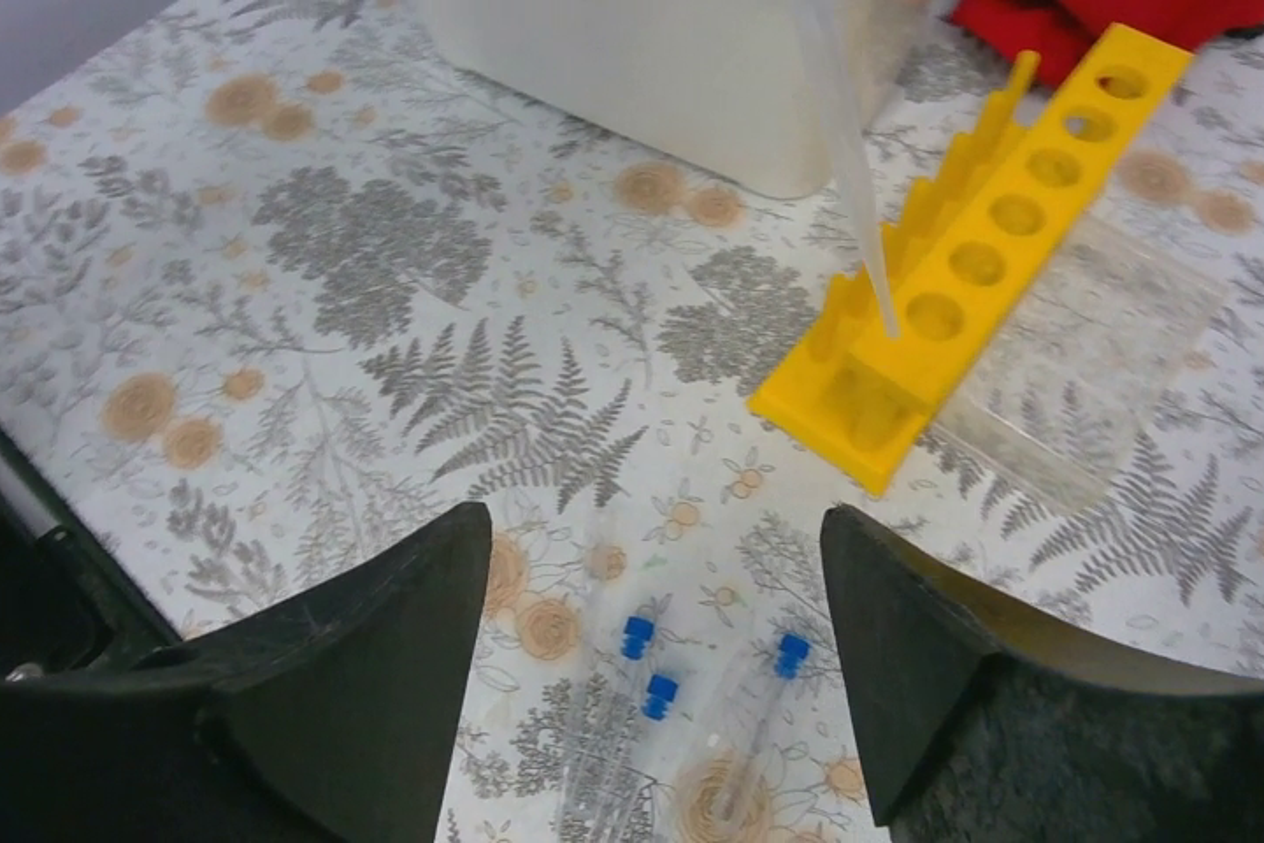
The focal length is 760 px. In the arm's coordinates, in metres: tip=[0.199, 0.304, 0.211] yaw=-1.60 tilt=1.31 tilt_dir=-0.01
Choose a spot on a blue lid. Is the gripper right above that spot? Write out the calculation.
Blue lid: pixel (664, 685)
Spot straight below the gripper: (690, 667)
Offset right in the image ~ -0.011 m
Offset up in the image ~ -0.009 m
Image right, in the arm's axes = (cos(yaw), sin(yaw)) = (cos(-1.60), sin(-1.60)) = (-0.029, -1.000)
Image up, in the arm's axes = (-sin(yaw), cos(yaw)) = (1.000, -0.029)
Move = offset right * image right + offset up * image up = -0.011 * (-0.029, -1.000) + (-0.009) * (1.000, -0.029) = (-0.009, 0.011) m
Goal = tip + move = (0.199, 0.304) + (-0.009, 0.011) = (0.190, 0.315) m
Length of the move = sqrt((-0.009)**2 + 0.011**2) = 0.014 m
Lined up (within 0.02 m)? 0.014 < 0.02, so yes
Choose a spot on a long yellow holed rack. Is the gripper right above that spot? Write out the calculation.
Long yellow holed rack: pixel (978, 264)
Spot straight below the gripper: (690, 667)
Offset right in the image ~ 0.126 m
Offset up in the image ~ 0.148 m
Image right, in the arm's axes = (cos(yaw), sin(yaw)) = (cos(-1.60), sin(-1.60)) = (-0.029, -1.000)
Image up, in the arm's axes = (-sin(yaw), cos(yaw)) = (1.000, -0.029)
Move = offset right * image right + offset up * image up = 0.126 * (-0.029, -1.000) + 0.148 * (1.000, -0.029) = (0.144, -0.130) m
Goal = tip + move = (0.199, 0.304) + (0.144, -0.130) = (0.343, 0.174) m
Length of the move = sqrt(0.144**2 + (-0.130)**2) = 0.194 m
Lined up (within 0.02 m)? 0.194 >= 0.02, so no
